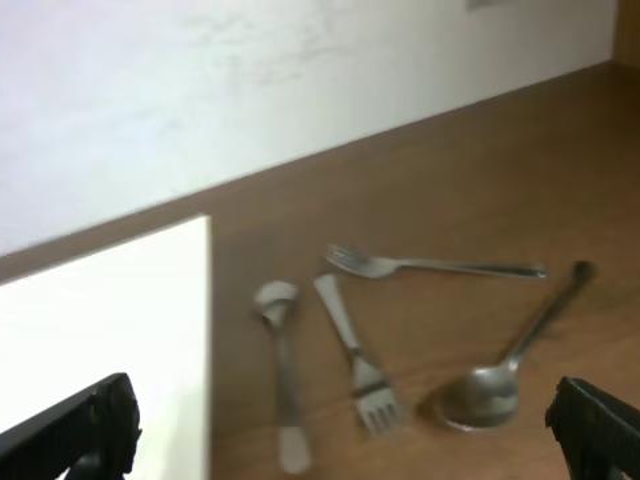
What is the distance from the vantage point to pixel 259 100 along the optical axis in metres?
0.595

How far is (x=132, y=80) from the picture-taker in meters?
0.555

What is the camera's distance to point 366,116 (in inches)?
24.93

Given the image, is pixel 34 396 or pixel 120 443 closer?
pixel 120 443

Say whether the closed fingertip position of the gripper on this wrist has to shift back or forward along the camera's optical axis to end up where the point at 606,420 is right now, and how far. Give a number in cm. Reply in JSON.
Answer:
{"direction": "back", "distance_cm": 2.1}

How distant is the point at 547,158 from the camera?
0.471 meters

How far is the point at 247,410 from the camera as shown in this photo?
1.033 feet

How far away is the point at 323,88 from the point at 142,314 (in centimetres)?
37.8

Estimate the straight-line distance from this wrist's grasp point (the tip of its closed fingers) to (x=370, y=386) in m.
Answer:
0.220

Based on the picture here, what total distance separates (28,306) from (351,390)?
352 millimetres

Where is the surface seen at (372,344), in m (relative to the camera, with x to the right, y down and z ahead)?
(0.041, 0.080, 0.331)

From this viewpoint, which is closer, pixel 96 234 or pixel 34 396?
pixel 34 396

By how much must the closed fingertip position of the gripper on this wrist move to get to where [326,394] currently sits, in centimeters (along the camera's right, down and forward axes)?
(-0.1, 7.5, 21.3)

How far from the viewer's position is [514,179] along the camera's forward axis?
45.4 cm

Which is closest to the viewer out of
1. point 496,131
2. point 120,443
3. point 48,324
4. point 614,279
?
point 120,443

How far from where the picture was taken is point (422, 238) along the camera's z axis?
416 mm

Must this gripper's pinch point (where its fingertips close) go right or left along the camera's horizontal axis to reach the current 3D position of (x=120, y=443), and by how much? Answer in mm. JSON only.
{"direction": "left", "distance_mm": 46}

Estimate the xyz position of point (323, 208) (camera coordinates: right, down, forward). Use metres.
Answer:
(0.005, -0.037, 0.507)

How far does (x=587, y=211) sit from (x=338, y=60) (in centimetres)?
37.1

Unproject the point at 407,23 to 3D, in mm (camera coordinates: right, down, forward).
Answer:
(119, -295, 579)

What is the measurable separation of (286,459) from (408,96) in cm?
52.1

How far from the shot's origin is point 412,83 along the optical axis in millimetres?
621

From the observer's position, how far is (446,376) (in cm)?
29.2

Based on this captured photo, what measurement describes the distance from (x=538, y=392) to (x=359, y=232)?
233mm

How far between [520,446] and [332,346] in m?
0.148

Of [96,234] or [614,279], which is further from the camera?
[96,234]

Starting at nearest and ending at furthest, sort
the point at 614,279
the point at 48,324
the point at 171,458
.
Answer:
the point at 171,458, the point at 614,279, the point at 48,324
